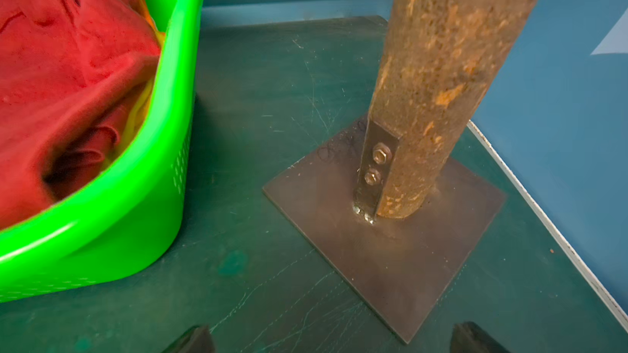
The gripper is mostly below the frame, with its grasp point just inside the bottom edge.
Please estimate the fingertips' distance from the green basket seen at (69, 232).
0.100 m.

